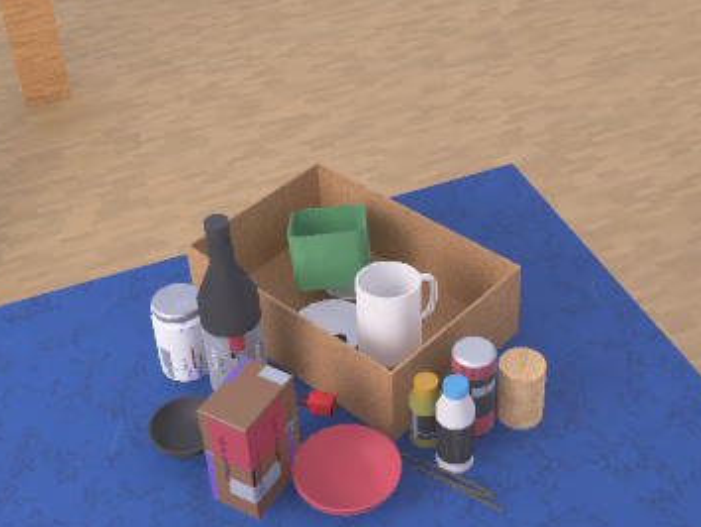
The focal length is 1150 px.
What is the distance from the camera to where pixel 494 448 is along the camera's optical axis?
1447 millimetres

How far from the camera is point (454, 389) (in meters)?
1.346

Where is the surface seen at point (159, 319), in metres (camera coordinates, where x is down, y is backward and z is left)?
(0.073, -1.497, 0.247)

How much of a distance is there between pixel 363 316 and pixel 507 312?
21.0 cm

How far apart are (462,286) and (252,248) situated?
1.034 ft

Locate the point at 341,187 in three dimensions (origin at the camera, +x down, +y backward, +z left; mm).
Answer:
(-114, -1715, 13)

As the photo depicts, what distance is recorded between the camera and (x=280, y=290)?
169.0cm

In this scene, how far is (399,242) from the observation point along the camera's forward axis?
168.5 cm

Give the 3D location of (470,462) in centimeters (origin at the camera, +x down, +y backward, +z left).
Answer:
(24.4, -142.2, -14.7)

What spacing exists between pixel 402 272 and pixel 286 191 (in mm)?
277

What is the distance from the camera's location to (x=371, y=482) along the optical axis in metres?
1.412

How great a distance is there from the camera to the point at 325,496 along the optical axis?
1.400m

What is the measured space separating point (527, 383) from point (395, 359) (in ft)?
0.595

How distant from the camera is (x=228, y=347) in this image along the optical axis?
1416 millimetres

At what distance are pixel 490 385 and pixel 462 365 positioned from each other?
5.1cm

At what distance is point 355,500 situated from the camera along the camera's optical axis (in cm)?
139.3

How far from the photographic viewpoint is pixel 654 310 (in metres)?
2.818
